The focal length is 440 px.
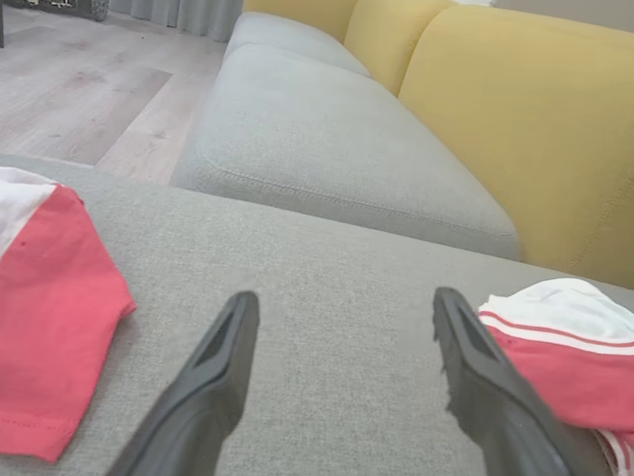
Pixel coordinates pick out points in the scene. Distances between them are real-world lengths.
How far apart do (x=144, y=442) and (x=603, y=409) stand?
0.26 meters

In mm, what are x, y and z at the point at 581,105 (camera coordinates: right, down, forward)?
(441, -221, 719)

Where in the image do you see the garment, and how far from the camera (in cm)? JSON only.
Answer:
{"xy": [615, 364], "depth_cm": 26.1}

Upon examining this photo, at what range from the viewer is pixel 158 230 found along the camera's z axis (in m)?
0.35

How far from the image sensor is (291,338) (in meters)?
0.28

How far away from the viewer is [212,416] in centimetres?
7.6

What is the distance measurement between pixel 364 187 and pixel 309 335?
1.319 ft

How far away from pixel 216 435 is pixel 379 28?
2.14 meters

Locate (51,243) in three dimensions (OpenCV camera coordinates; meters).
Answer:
(-0.150, 0.003, 0.257)

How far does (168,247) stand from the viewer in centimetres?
33.5

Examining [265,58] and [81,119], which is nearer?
[265,58]

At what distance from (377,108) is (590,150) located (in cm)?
52.7

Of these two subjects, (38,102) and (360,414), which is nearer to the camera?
(360,414)

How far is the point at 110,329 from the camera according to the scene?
0.23 m

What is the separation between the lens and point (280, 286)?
326mm

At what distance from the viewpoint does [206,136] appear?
0.68 m

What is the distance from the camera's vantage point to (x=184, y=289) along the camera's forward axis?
0.30 metres

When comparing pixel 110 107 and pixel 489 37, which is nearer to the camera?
pixel 489 37
